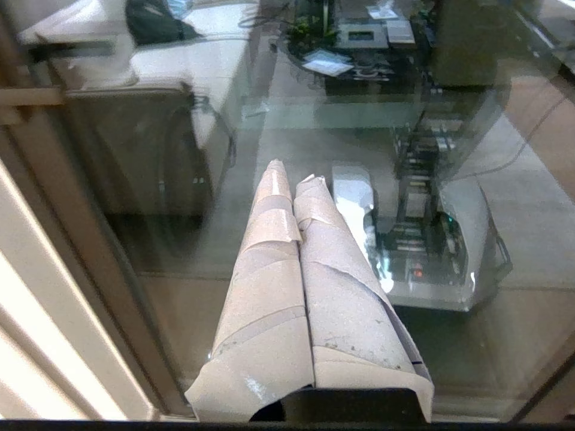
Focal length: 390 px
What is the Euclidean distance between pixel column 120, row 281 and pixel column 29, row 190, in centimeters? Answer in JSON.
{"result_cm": 21.7}
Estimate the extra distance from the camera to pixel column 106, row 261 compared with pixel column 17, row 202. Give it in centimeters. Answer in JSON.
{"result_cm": 10.6}
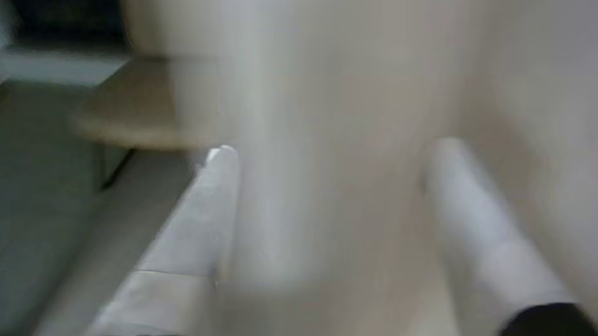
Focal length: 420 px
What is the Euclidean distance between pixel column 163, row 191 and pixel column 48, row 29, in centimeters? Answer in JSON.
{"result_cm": 118.1}
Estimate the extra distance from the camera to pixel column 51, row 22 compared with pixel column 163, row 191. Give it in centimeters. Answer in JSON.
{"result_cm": 39.8}
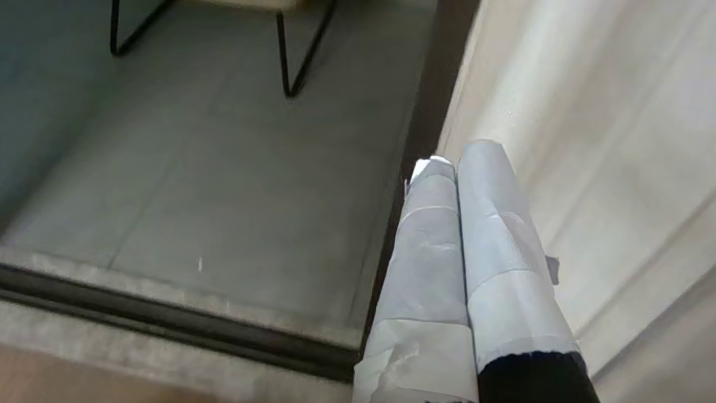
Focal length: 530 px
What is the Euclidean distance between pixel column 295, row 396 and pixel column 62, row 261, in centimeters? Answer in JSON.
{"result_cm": 62.6}
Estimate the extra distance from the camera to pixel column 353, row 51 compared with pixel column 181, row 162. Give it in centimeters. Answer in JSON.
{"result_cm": 34.8}
